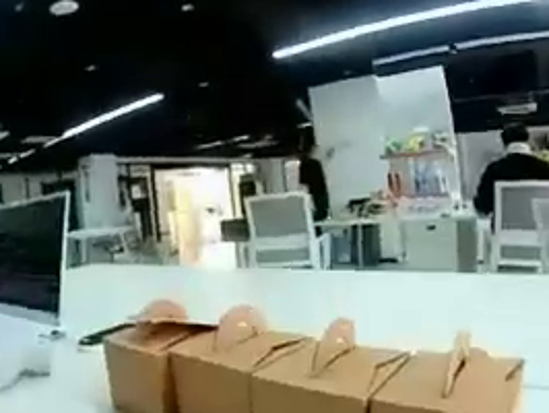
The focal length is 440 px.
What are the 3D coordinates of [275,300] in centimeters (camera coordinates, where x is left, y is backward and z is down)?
(-0.5, -91.6, 19.8)

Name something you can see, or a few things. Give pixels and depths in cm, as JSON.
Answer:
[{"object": "monitor", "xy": [25, 257], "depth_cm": 76.2}]

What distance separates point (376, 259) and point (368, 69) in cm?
225.5

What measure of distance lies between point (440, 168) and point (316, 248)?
159.5cm

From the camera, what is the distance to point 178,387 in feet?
1.214

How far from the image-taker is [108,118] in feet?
16.513

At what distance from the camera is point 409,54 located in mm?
4736

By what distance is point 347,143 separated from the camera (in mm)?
5082

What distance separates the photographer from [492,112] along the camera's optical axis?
17.562 feet

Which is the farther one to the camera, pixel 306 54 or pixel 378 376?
pixel 306 54

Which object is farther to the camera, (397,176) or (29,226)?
(397,176)

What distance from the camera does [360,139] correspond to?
4.990 meters

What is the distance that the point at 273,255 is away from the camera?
9.541ft

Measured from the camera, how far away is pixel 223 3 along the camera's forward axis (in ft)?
10.774

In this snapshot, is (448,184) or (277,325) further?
(448,184)

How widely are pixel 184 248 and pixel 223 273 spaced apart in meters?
3.910

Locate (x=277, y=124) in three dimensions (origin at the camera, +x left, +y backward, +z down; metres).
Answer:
(-0.063, -5.576, -1.047)

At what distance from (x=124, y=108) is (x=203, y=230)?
1.779 metres
